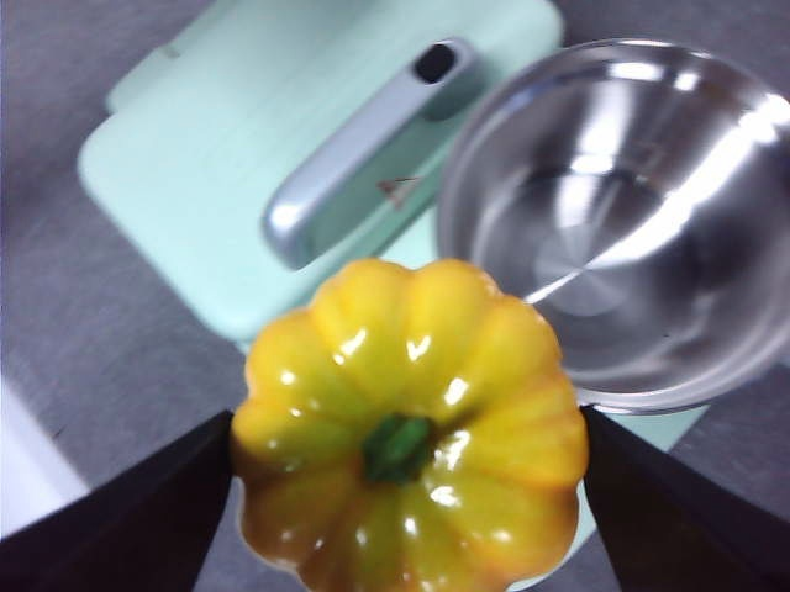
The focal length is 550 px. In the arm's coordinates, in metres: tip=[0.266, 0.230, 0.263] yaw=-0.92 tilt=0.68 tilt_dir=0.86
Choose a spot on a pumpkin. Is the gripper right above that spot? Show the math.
Pumpkin: pixel (412, 424)
Where the gripper would land: (409, 427)
Error right in the image ≈ 0.004 m
Error up in the image ≈ -0.001 m
Image right, in the arm's axes = (cos(yaw), sin(yaw)) = (cos(-0.92), sin(-0.92)) = (0.606, -0.796)
Image up, in the arm's axes = (-sin(yaw), cos(yaw)) = (0.796, 0.606)
Move = error right × image right + error up × image up = 0.004 × (0.606, -0.796) + (-0.001) × (0.796, 0.606) = (0.002, -0.004) m
Goal = tip + move = (0.266, 0.230) + (0.002, -0.004) = (0.268, 0.226) m
Length of the move = √(0.002² + (-0.004)²) = 0.004 m
Lined up (within 0.02 m)? 0.004 < 0.02, so yes
